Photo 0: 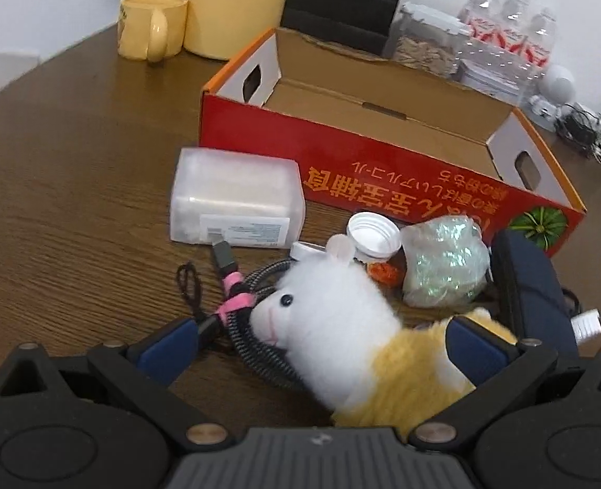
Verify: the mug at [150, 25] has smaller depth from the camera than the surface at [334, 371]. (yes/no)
No

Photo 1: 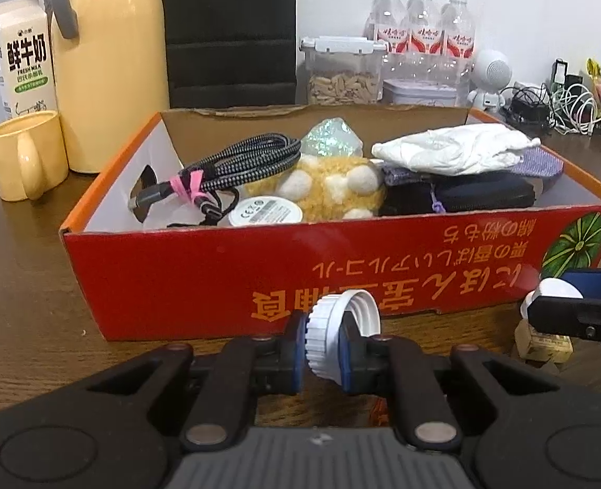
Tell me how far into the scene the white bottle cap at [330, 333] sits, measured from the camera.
5.2 inches

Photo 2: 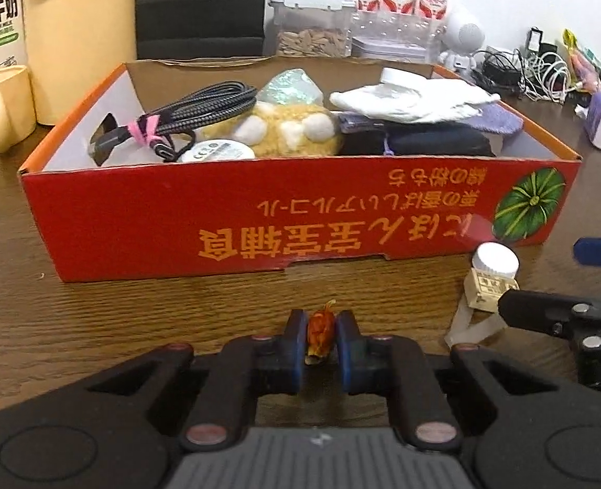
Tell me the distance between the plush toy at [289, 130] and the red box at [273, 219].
3.9 inches

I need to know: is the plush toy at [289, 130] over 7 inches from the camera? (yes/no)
Yes

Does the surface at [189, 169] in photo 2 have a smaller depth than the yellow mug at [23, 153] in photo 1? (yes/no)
Yes

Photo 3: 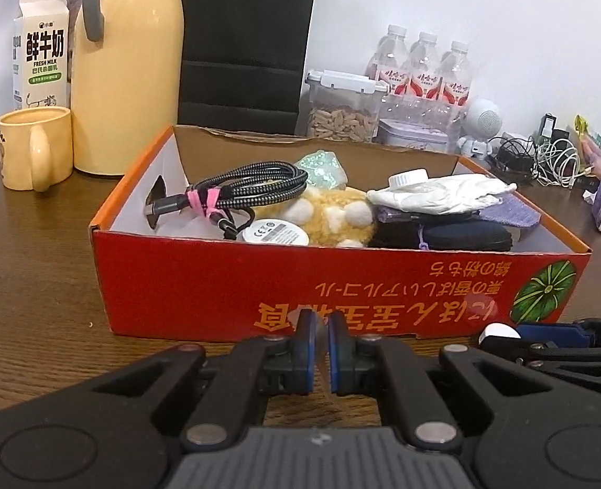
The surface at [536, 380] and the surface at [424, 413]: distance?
1.2 inches

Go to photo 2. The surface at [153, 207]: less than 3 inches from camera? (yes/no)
No

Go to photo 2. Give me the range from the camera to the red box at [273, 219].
7.5 inches

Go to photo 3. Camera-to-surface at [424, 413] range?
2.6 inches

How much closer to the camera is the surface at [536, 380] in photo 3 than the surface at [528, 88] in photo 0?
22.3 inches

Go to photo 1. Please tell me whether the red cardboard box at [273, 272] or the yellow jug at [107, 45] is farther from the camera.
The yellow jug

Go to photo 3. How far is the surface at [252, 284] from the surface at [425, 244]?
5.0 inches

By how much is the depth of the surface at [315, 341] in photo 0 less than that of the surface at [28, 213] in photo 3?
6.1 inches

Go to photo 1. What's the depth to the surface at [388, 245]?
7.0 inches

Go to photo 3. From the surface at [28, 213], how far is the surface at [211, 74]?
12.7 inches

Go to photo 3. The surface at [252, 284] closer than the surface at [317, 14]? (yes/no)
Yes

